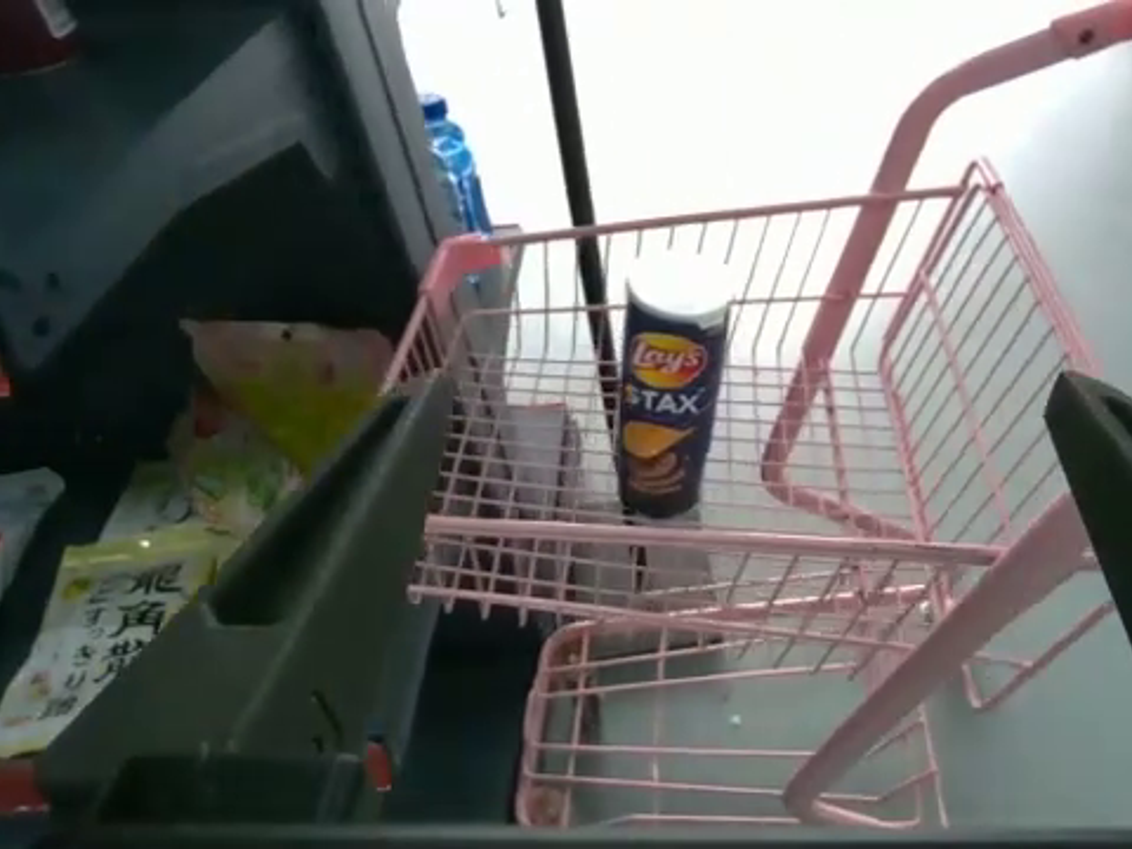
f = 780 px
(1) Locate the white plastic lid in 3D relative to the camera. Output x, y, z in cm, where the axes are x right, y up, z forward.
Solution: (0.0, 8.4, 47.0)
